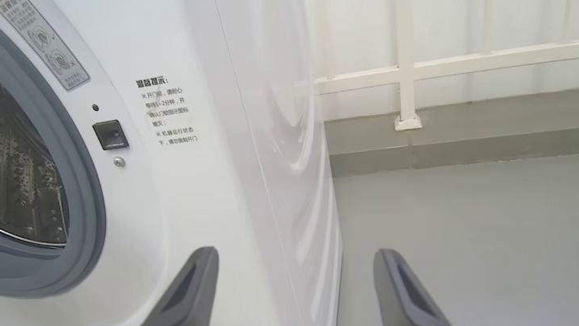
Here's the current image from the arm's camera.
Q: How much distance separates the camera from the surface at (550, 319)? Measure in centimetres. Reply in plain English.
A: The z-distance from the camera to the surface at (550, 319) is 57.3cm.
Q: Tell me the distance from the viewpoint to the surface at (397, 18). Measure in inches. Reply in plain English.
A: The surface at (397, 18) has a depth from the camera of 37.1in.
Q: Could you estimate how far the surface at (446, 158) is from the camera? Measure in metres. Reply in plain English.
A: The surface at (446, 158) has a depth from the camera of 0.979m.
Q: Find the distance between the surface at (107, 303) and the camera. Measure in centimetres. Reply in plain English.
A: Relative to the camera, the surface at (107, 303) sits at a depth of 39.4cm.
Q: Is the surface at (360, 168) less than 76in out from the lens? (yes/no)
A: Yes.
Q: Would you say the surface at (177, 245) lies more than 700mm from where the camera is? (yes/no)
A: No.
